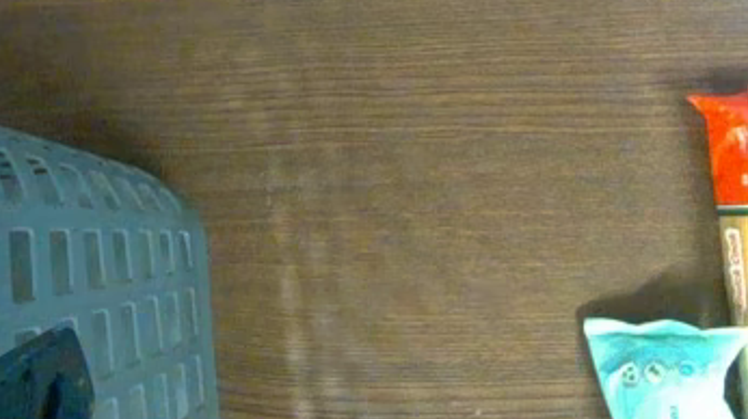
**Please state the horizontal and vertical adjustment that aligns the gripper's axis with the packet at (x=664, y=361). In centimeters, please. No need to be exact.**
Right: 12 cm, then down: 20 cm

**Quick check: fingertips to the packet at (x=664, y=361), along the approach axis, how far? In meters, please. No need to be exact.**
Approximately 0.20 m

